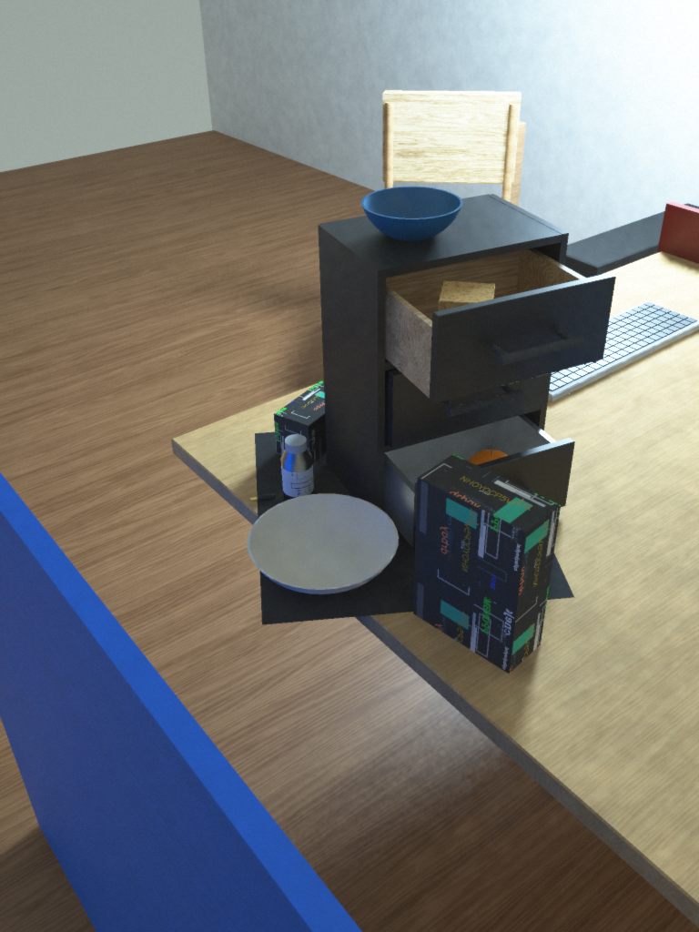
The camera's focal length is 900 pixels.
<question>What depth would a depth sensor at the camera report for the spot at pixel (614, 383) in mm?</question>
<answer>About 1550 millimetres from the camera.</answer>
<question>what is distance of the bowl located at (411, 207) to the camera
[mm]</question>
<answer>Its depth is about 1149 millimetres.</answer>
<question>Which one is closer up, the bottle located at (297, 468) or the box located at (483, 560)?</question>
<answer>The box, I think.</answer>
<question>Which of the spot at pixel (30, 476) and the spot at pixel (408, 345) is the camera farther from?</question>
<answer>Looks like the spot at pixel (30, 476).</answer>
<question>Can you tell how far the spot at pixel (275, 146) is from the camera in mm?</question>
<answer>I'd say 5246 millimetres.</answer>
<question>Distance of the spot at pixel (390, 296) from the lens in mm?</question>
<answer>Maybe 1049 millimetres.</answer>
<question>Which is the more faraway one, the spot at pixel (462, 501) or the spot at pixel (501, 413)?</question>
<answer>Farther: the spot at pixel (501, 413)</answer>
